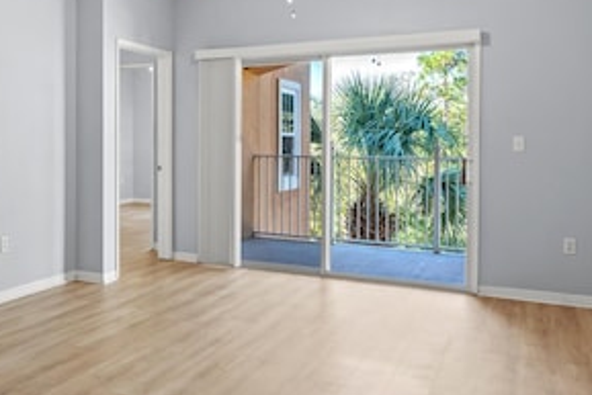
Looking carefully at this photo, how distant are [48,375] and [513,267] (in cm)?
369

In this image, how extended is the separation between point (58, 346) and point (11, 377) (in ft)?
1.59

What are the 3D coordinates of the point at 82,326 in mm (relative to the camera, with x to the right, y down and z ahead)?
(-1422, 857, 3955)

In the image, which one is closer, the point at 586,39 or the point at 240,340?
the point at 240,340

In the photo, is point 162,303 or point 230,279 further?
point 230,279

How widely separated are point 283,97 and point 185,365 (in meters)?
4.98

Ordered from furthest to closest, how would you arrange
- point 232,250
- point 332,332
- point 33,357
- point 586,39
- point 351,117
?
point 351,117 > point 232,250 > point 586,39 > point 332,332 > point 33,357

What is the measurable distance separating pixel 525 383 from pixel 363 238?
4004 millimetres

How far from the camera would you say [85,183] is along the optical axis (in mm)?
5101

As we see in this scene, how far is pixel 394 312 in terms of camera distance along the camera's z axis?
473 cm

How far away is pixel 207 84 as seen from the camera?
6061 mm

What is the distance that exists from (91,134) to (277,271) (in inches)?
86.6

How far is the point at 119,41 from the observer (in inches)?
207

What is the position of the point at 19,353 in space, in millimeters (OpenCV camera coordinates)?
(-1604, 905, 3397)

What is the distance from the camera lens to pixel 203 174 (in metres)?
6.14

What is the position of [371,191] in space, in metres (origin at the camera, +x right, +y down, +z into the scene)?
(0.80, -0.09, 7.24)

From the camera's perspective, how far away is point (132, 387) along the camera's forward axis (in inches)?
120

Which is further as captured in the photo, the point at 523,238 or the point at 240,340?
the point at 523,238

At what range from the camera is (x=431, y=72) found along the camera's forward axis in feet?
22.5

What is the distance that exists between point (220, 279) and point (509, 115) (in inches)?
108

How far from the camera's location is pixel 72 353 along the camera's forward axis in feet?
11.3

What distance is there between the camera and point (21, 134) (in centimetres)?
450

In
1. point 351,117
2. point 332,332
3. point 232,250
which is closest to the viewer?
point 332,332
